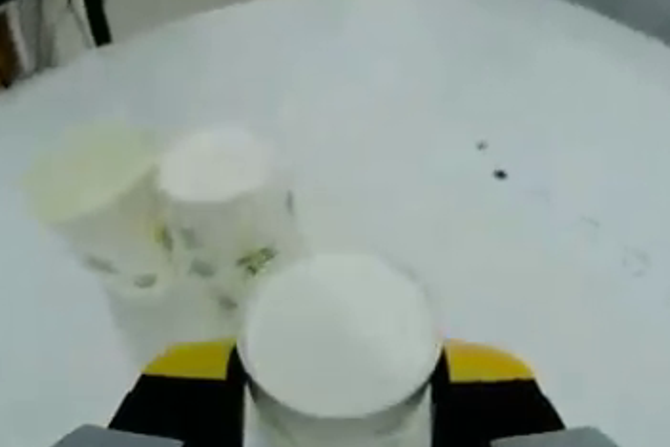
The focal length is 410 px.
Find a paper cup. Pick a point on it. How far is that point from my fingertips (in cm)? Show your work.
Where the fingertips would meet: at (367, 331), depth ≈ 12.8 cm
Paper cup: at (230, 214), depth ≈ 14.6 cm
Forward = object depth - fingertip depth = 14.6 - 12.8 = 1.8 cm
Right of the fingertips ≈ -4.9 cm
Down from the fingertips ≈ -3.7 cm
Distance = √(forward² + right² + down²) = √(1.8² + (-4.9)² + (-3.7)²) = 6.4 cm
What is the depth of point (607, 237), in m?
0.223
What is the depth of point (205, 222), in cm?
14.8
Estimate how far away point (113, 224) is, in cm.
15.7
